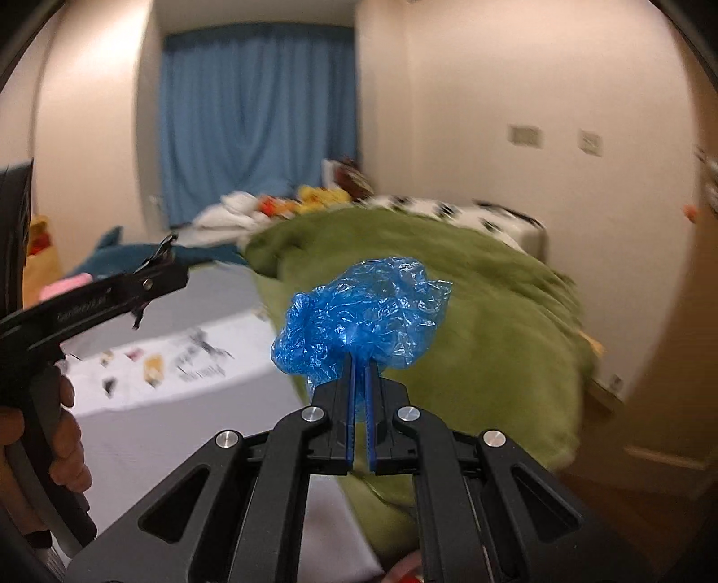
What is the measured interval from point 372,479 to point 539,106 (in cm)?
137.8

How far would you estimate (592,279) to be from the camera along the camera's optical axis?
82.5 cm

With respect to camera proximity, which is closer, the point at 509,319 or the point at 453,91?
the point at 509,319

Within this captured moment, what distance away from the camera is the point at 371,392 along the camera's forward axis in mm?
93

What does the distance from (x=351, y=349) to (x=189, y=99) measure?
2.299m

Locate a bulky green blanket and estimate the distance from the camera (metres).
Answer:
(471, 314), 0.386 metres

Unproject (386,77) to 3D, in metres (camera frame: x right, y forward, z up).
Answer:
(0.174, 1.355, 1.389)

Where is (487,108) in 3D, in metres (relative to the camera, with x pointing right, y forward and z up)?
(0.630, 1.024, 0.916)

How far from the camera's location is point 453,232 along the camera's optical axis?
0.648 m

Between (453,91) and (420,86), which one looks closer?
(453,91)

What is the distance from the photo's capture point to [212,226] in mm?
1512

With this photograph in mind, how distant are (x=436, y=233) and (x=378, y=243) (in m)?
0.143

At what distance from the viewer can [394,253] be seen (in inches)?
21.67

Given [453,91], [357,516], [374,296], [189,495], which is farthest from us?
[453,91]

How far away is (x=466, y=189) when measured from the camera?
4.380 feet

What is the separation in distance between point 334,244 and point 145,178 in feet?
4.368

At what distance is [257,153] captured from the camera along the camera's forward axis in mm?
1790

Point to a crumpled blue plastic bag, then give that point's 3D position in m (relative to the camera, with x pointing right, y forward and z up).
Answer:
(359,323), at (0.000, 0.122, -0.013)

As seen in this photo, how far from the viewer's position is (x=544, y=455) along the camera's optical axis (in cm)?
25.4
